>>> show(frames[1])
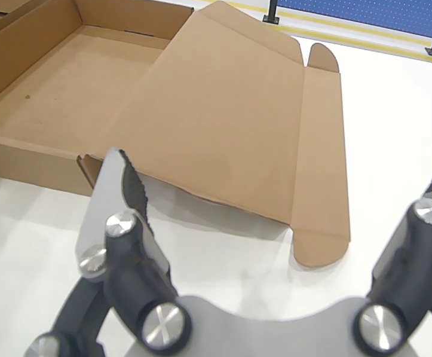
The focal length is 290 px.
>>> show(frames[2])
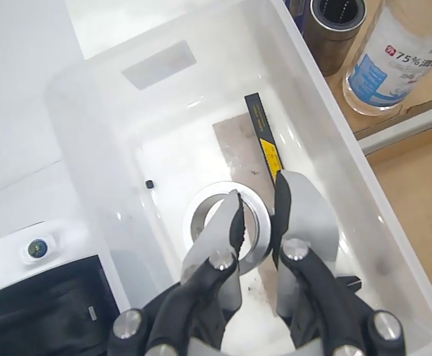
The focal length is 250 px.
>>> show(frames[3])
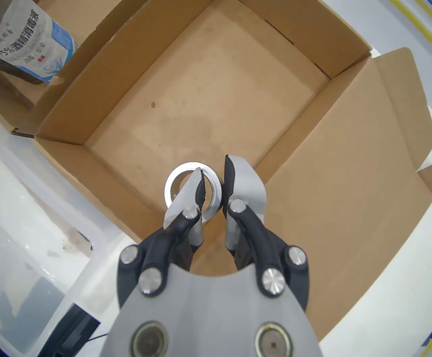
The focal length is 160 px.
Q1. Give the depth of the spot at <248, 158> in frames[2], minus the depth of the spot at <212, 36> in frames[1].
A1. -14.3 cm

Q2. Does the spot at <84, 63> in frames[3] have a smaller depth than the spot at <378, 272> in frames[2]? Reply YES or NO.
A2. YES

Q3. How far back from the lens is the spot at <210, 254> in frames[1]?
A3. 28.9 cm

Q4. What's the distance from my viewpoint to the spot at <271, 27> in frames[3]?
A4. 21.7 cm

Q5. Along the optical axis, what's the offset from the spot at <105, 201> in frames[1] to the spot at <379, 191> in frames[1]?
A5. 22.1 cm

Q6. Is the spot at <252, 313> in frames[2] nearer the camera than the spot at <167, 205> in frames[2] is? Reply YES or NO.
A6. YES

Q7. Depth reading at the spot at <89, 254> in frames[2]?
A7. 71.0 cm

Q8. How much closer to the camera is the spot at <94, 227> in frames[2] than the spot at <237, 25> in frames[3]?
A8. 2.9 cm

